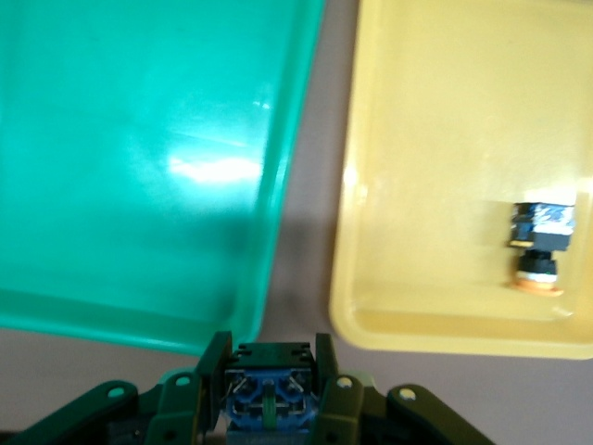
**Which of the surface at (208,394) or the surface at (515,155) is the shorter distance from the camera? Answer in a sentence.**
Of the surface at (208,394) and the surface at (515,155), the lower depth value goes to the surface at (208,394).

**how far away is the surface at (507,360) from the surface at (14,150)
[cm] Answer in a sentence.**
The Euclidean distance from the surface at (14,150) to the surface at (507,360) measures 45.8 cm.

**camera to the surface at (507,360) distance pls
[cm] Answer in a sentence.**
The camera's distance to the surface at (507,360) comes out to 33.4 cm.

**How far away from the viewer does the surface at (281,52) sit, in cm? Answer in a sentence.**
The surface at (281,52) lies at roughly 28.9 cm from the camera.

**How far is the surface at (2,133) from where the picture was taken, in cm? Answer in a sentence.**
The surface at (2,133) is at a depth of 27.2 cm.

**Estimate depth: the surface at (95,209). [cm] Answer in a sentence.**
The z-distance from the camera to the surface at (95,209) is 28.4 cm.

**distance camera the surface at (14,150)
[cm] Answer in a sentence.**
The distance from the camera to the surface at (14,150) is 27.4 cm.

